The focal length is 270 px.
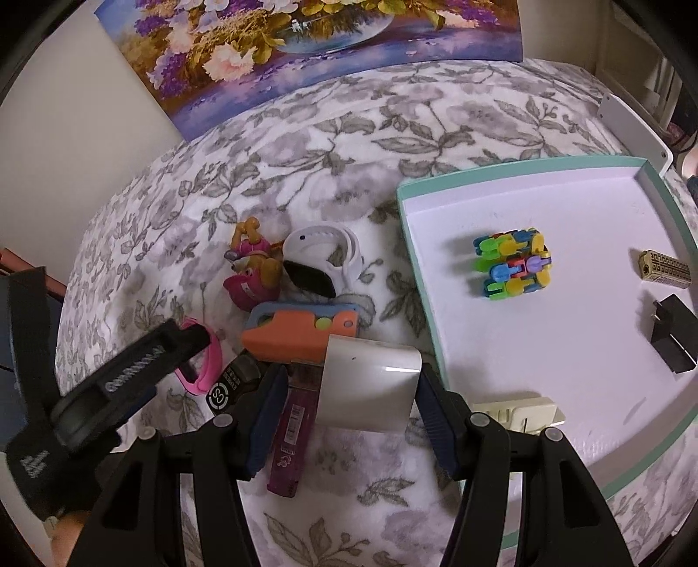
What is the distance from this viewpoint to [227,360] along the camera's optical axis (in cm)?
19.3

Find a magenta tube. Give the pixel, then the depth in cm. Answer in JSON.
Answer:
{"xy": [292, 435], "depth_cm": 15.1}

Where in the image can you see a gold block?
[663,268]

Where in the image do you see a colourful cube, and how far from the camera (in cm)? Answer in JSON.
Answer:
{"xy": [512, 271], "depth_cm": 12.0}

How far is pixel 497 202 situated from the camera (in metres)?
0.167

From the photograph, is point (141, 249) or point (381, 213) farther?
point (141, 249)

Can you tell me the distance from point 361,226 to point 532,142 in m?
0.191

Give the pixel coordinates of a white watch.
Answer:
(323,257)

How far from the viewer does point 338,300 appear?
182 millimetres

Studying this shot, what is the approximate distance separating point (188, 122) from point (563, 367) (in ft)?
1.884

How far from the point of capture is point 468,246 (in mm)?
165

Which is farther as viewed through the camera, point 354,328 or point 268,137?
point 268,137

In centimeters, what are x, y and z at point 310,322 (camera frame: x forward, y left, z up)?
(15.8, 2.2, -1.4)

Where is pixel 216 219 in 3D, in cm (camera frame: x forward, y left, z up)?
(24.8, 13.8, 8.4)

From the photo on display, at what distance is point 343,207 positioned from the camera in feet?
0.670

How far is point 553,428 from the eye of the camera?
62 mm

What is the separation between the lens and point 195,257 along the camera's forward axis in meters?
0.242

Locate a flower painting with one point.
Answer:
[305, 44]

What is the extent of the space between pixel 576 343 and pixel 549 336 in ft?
0.075

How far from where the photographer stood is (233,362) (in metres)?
0.165

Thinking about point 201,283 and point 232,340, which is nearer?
point 232,340

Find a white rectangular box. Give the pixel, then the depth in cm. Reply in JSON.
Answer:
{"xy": [371, 383], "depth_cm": 10.9}

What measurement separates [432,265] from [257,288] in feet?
0.381
